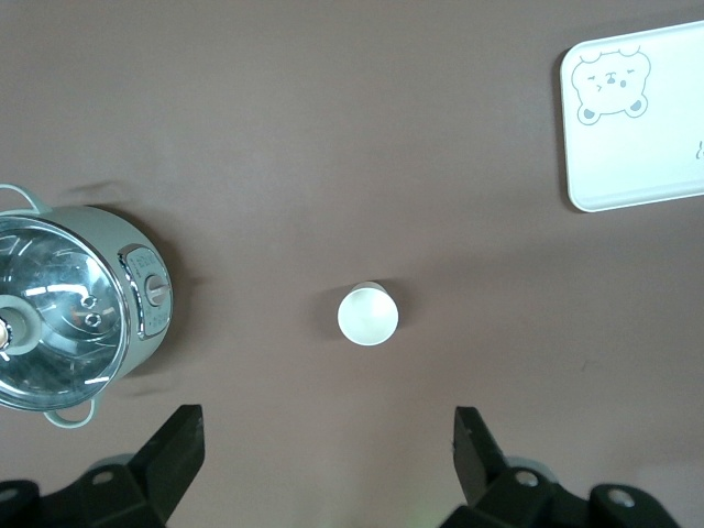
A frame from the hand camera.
How much distance separates the camera from the spot at column 586, row 347?
(A) 7 inches
(B) 13 inches
(C) 25 inches
(C) 25 inches
Is the spot at column 603, row 513 nearer to the point the photo was taken from than the spot at column 125, row 200?
(A) Yes
(B) No
(A) Yes
I want to know how far the spot at column 65, row 350 is from the camera.
(A) 22 inches
(B) 31 inches
(C) 44 inches
(D) 62 inches
(A) 22 inches
distance from camera to the spot at column 303, row 380?
(A) 26 inches
(B) 54 inches
(C) 113 inches
(A) 26 inches
Report the point-to-point distance between the spot at column 465, row 317 and the spot at column 15, row 358.
(A) 24 inches
(B) 40 inches
(A) 24 inches
How far off is the spot at column 465, row 317 from whoever took this picture?
(A) 25 inches
(B) 9 inches
(C) 15 inches
(A) 25 inches
